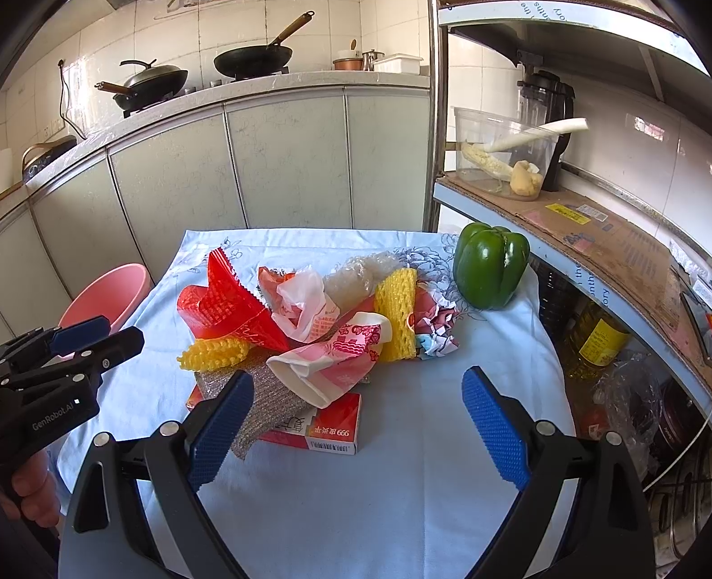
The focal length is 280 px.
- camera-to-point at (151,259) distance: 74.9 cm
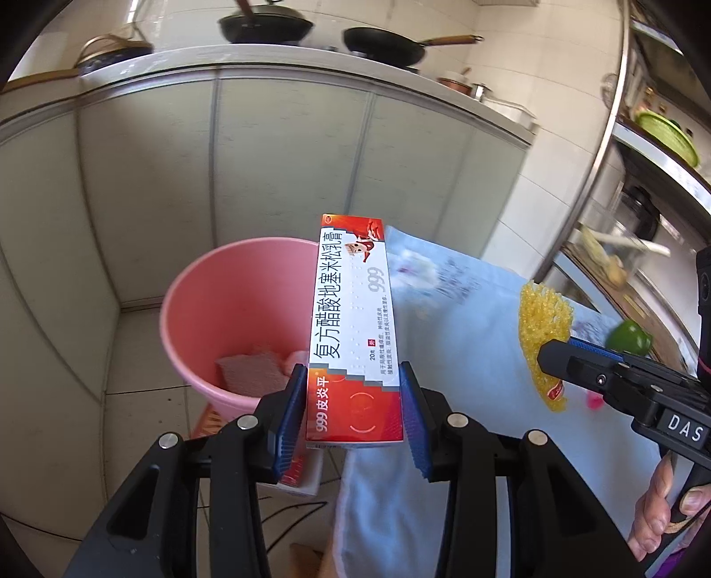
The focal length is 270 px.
- camera-to-point at (417,336) distance: 25.9 cm
